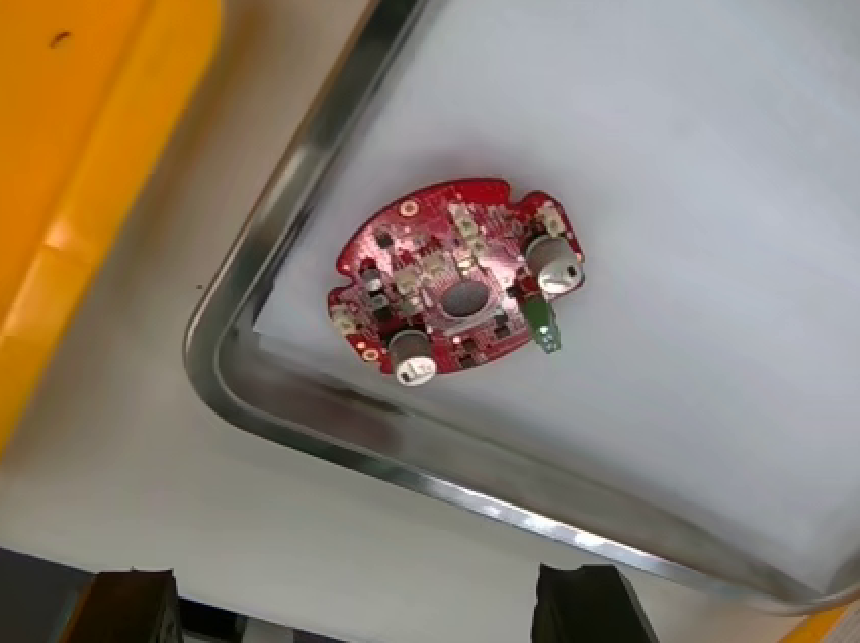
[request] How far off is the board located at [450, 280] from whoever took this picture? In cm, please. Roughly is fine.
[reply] 29
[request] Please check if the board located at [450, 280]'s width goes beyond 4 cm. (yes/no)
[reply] Yes.
